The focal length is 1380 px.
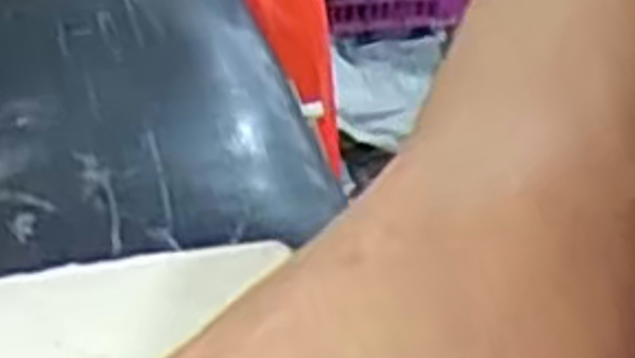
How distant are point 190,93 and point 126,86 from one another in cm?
2.1

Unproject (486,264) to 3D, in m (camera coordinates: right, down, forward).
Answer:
(0.021, 0.010, 0.171)

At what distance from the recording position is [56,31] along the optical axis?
17.57 inches

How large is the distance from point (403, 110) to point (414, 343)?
1.76 metres

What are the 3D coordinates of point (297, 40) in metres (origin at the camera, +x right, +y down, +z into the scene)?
(-0.011, -0.076, 0.759)

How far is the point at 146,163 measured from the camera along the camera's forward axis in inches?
14.71

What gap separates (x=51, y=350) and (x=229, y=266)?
4.6 cm

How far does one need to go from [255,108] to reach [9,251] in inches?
4.38

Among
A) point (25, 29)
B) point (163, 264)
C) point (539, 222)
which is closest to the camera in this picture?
point (539, 222)

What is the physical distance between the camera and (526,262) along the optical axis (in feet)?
0.56

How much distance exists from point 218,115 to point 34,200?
7.8 centimetres

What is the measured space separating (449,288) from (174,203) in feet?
0.66

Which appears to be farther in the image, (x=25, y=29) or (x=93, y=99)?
(x=25, y=29)

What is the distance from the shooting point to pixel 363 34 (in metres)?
2.25

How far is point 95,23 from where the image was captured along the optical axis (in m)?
0.45

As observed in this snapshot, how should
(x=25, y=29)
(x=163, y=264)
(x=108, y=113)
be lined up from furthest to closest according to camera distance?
(x=25, y=29)
(x=108, y=113)
(x=163, y=264)

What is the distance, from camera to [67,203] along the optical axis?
355mm

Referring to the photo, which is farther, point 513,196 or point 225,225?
point 225,225

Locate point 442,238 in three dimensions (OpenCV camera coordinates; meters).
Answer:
(0.016, 0.007, 0.175)

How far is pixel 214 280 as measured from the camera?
300mm

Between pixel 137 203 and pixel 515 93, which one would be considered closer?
pixel 515 93

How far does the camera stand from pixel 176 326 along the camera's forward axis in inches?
11.39

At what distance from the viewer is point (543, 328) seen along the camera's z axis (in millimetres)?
166
